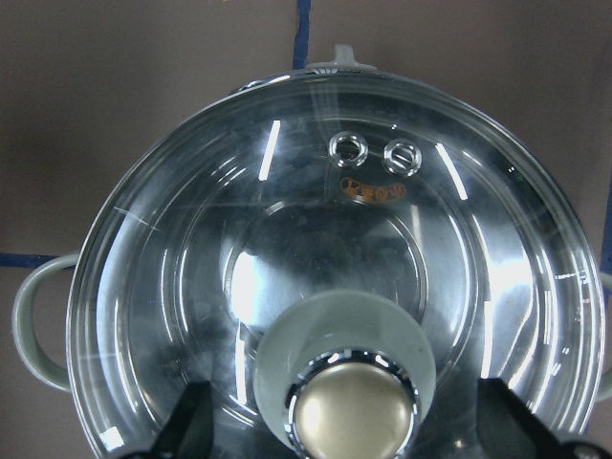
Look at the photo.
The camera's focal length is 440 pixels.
**Question:** Need depth of the point at (133, 44) from the camera.
**Answer:** The depth is 30.8 cm.

**Question:** Looking at this photo, what's the depth of the point at (323, 385)?
**Answer:** It's roughly 13.9 cm from the lens.

**Question:** Distance of the point at (496, 390) from the lens?
**Answer:** Depth: 13.3 cm.

